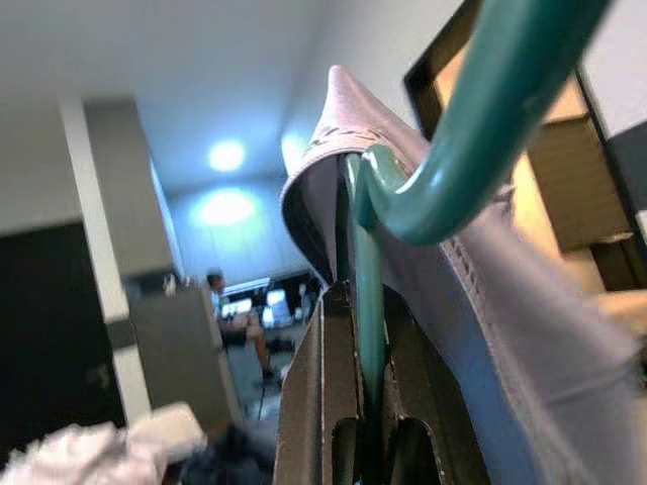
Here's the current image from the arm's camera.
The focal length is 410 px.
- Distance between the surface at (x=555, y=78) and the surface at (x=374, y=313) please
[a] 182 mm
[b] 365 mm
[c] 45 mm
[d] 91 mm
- [c] 45 mm
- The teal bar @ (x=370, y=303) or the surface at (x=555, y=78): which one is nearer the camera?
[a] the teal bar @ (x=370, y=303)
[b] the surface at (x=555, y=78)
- [b] the surface at (x=555, y=78)
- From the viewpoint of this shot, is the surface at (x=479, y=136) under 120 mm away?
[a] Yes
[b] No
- [a] Yes
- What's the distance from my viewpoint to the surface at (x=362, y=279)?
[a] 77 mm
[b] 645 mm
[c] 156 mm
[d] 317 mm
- [a] 77 mm
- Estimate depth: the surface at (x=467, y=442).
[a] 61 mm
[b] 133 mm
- [a] 61 mm
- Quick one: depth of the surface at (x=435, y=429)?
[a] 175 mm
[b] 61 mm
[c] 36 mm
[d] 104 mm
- [b] 61 mm
